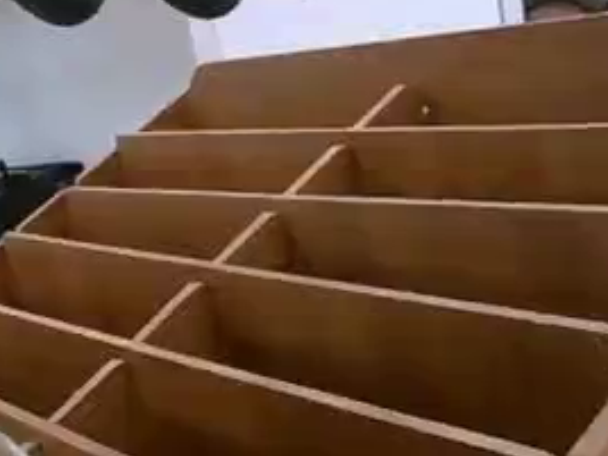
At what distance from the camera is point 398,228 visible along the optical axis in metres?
0.198

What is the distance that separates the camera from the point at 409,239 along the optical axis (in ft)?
0.647

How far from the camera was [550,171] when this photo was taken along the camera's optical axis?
0.645ft

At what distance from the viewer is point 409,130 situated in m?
0.220

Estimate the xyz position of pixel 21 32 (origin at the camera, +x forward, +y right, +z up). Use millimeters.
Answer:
(829, -247, 172)

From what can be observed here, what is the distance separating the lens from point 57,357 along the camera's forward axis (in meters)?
0.221

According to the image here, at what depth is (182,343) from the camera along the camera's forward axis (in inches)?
8.08

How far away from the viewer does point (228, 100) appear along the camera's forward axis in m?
0.290

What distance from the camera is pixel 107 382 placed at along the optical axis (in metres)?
0.195

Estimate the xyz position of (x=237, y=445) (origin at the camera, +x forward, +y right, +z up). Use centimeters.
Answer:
(17.5, -1.2, -3.9)

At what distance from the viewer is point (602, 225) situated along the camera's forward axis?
16.9cm
